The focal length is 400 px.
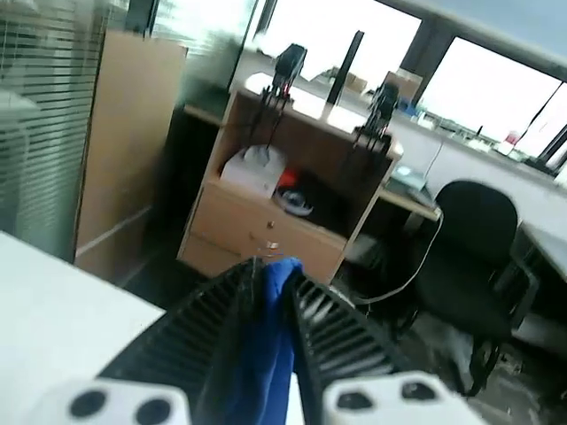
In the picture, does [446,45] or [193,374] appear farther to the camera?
[446,45]

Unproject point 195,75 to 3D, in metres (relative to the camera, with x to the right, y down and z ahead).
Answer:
(-0.455, -0.644, 1.880)

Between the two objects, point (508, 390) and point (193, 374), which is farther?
point (508, 390)

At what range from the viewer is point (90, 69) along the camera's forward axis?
1.315 metres

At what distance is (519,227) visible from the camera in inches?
82.32

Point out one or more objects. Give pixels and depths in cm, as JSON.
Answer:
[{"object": "wooden cabinet", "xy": [267, 221], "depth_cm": 169.4}, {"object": "black chair", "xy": [469, 230], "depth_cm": 194.9}]

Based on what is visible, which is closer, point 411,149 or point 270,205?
point 270,205

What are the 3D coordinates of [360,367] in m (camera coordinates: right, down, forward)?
(0.015, 0.033, 0.086)

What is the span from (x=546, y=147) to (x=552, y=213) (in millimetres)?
362

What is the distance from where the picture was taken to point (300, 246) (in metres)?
1.688

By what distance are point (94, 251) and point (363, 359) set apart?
1.811 m

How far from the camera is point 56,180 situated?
1363 mm

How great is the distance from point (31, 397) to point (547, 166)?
242.8 cm

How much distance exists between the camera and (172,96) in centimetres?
177.4

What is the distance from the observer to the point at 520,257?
6.617 feet

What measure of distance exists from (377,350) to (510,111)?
243.1 centimetres

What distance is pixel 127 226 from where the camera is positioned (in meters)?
1.835

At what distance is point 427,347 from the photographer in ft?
6.356
